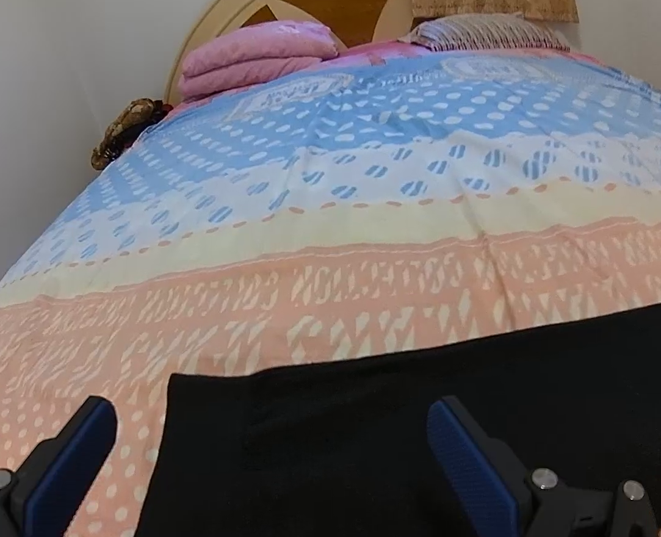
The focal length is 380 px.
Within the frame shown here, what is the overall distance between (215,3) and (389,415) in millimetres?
1808

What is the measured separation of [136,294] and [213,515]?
248 mm

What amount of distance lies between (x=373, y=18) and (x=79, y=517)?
5.840 feet

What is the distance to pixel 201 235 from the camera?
0.383 metres

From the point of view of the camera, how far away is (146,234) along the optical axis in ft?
1.394

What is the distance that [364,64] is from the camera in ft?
3.432

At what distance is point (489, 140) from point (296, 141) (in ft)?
0.940

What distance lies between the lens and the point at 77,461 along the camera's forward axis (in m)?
0.069

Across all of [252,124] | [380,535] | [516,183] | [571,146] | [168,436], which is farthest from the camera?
[252,124]

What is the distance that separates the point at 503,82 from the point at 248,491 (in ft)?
2.711

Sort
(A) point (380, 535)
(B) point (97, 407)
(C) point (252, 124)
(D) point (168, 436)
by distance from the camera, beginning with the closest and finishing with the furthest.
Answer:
(B) point (97, 407), (A) point (380, 535), (D) point (168, 436), (C) point (252, 124)

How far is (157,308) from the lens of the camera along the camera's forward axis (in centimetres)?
30.5

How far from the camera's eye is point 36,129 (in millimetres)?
1272

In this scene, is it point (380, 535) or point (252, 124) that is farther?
point (252, 124)

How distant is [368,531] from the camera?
0.423ft

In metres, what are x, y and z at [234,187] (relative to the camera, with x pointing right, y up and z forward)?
(-0.120, 0.106, 0.459)

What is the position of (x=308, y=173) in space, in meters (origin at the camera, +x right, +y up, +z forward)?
(-0.024, 0.114, 0.438)

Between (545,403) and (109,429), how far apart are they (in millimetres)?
192

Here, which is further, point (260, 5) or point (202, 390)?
point (260, 5)

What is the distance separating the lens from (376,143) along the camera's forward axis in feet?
1.597

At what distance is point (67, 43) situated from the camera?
1.390 m

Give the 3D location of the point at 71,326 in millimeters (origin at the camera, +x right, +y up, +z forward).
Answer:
(-262, -57, 309)

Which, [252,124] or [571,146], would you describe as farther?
[252,124]
